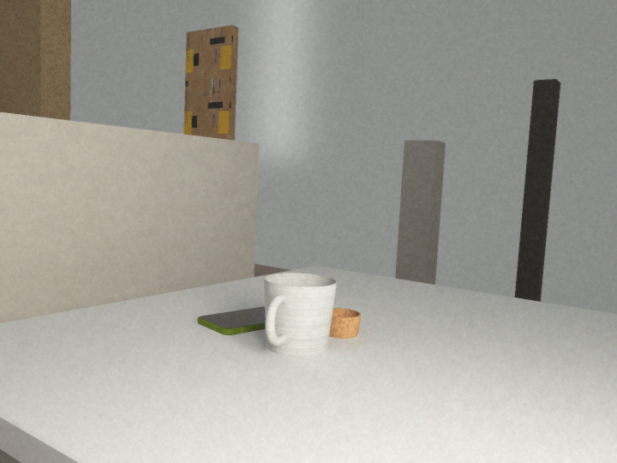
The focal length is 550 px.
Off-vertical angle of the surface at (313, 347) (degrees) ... 5
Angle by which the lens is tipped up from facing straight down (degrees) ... 84
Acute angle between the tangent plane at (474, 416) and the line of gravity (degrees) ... 90
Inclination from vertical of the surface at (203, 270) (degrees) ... 0
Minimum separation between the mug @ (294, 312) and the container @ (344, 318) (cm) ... 2.1
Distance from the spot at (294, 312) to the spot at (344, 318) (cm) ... 10.1
